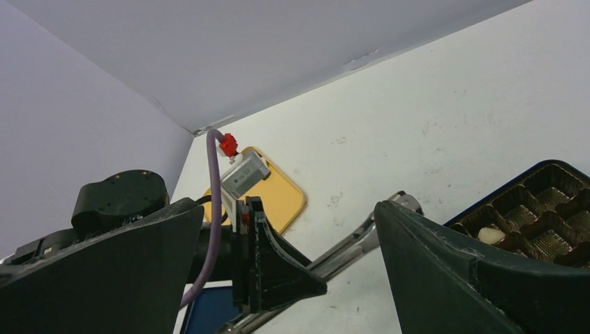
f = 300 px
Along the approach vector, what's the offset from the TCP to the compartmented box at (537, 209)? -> 4.6 in
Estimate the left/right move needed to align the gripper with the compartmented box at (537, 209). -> 12.2 in to the right
